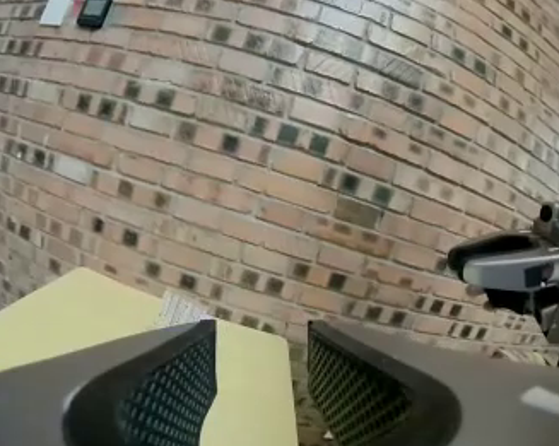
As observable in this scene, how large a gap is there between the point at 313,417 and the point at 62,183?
105.8 centimetres

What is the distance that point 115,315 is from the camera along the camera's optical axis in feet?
1.660

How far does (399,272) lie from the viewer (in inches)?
25.85

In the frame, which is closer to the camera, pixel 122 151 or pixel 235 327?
pixel 122 151

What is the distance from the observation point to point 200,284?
63.4 centimetres

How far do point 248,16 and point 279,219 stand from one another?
0.494 m

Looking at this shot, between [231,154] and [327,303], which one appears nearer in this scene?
[231,154]

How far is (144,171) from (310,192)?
1.320 feet

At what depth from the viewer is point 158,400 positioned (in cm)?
6.2

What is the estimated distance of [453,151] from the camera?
1.946 feet

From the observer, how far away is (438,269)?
2.179 feet

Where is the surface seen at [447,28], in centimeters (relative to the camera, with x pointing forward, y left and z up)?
(51.7, -45.9, 50.5)

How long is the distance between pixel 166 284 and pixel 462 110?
2.961ft

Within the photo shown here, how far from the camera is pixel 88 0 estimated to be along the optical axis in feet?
1.420

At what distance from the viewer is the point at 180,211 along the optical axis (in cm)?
59.0

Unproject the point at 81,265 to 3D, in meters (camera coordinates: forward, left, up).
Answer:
(0.608, 0.557, -0.131)

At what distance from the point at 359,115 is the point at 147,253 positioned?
0.625 meters

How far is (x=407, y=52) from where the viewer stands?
0.531 m

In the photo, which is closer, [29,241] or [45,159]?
[45,159]

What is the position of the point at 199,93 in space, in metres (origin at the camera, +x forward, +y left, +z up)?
(0.530, 0.182, 0.300)

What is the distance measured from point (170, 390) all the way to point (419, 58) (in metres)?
0.761
